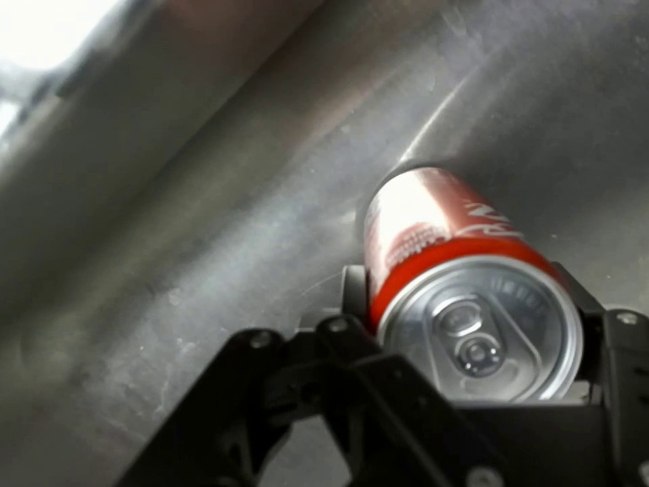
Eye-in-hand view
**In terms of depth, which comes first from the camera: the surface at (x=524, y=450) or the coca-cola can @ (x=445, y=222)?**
the surface at (x=524, y=450)

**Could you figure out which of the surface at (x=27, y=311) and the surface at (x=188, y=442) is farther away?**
the surface at (x=27, y=311)

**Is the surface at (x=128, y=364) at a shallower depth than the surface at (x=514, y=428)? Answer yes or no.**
no

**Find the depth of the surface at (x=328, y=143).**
about 21.4 centimeters

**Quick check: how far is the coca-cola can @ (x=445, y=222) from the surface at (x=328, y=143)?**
about 8.5 centimeters

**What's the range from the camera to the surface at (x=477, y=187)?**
about 21.4 centimeters

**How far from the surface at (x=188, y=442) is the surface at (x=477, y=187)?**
about 16.7 centimeters

